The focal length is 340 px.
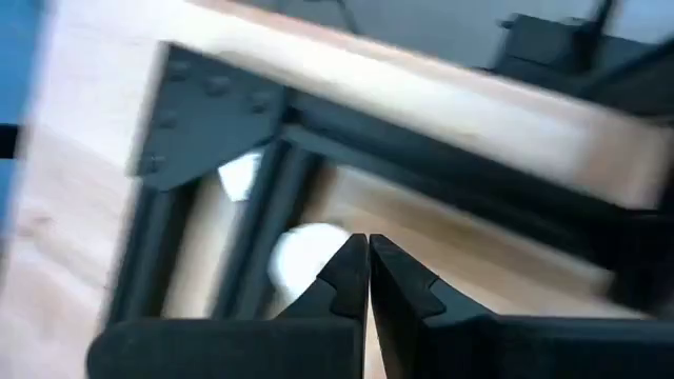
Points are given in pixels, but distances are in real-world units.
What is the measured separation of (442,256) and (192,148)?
0.347 feet

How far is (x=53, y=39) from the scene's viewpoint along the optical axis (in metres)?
0.18

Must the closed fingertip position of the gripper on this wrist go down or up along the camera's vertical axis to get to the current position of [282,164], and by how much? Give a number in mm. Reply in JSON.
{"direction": "up", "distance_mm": 30}

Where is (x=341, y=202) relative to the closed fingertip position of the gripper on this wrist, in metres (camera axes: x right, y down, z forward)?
(-0.009, -0.015, 0.030)

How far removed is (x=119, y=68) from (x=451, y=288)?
0.628ft

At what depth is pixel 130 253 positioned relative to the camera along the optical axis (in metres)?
0.15

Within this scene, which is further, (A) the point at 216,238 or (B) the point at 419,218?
(A) the point at 216,238

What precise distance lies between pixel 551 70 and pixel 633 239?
5.9 cm

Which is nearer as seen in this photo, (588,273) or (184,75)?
(588,273)

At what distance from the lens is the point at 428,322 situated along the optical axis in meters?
0.06

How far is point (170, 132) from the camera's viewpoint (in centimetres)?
13.7

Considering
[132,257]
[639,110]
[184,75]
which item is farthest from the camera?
[132,257]

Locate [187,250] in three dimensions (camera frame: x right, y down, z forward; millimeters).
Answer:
(-75, 29, 169)

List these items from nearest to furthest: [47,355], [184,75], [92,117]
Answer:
[184,75]
[92,117]
[47,355]

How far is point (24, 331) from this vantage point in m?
0.21

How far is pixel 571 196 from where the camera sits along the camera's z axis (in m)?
0.10

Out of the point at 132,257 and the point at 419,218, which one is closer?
the point at 419,218

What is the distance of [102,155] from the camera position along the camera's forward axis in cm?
18.3

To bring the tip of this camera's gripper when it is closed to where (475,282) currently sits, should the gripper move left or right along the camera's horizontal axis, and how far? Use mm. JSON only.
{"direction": "right", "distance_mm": 40}

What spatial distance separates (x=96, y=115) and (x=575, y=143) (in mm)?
222

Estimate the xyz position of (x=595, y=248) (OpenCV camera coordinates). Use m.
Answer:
(0.073, 0.016, 0.097)

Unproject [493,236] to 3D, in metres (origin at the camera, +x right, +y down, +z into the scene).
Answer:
(0.055, 0.016, 0.121)

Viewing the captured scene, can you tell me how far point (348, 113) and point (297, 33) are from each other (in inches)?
1.96

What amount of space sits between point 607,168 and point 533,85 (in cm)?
3.6

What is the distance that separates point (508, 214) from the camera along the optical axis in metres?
0.11

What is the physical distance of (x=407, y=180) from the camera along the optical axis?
0.11 meters

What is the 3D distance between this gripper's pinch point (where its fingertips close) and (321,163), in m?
0.04
